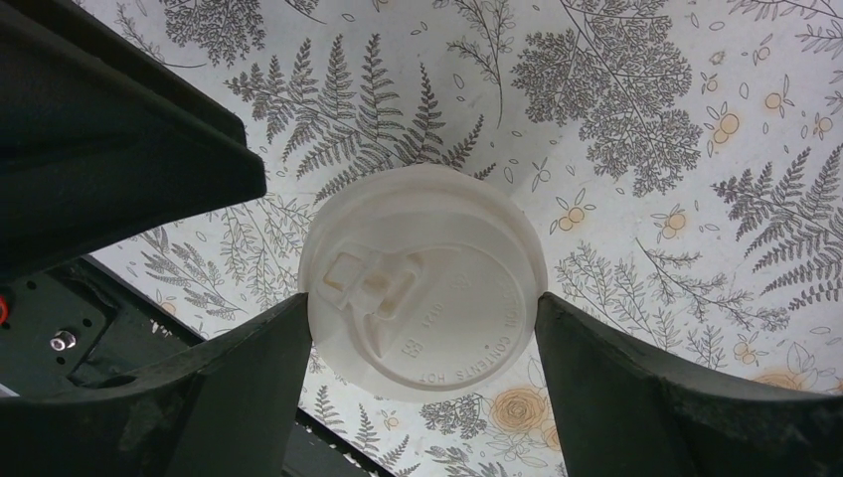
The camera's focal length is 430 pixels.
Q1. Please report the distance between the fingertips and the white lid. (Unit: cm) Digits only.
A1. 1.4

